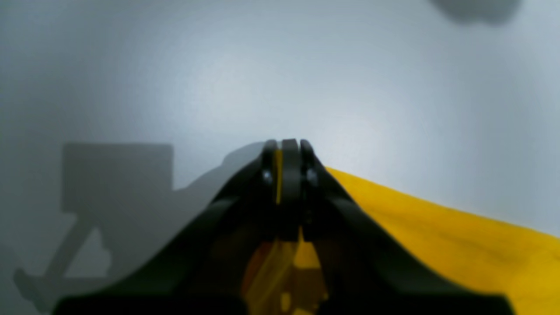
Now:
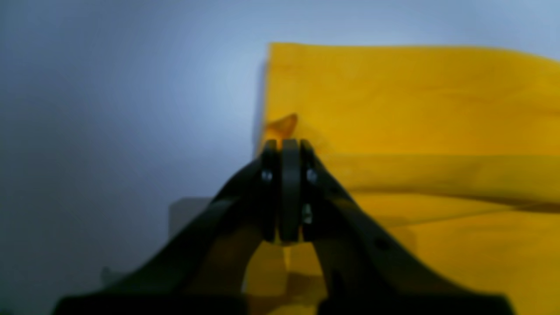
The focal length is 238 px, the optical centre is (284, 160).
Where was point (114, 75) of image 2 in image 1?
[23, 196]
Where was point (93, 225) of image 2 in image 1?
out of view
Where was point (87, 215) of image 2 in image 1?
out of view
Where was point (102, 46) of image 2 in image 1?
[13, 138]
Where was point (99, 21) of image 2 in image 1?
[18, 92]
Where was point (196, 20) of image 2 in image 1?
[191, 156]
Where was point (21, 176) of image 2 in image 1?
out of view
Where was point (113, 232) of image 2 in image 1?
out of view
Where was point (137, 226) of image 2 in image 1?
out of view
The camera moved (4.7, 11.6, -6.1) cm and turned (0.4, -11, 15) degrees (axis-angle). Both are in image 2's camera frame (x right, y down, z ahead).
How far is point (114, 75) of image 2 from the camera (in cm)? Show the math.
Same point in image 1: (23, 196)
Lens distortion: too large to triangulate
Estimated depth ≈ 19.3 cm
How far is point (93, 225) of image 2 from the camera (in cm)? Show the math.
Same point in image 1: out of view, so can't triangulate
Estimated depth ≈ 19.5 cm
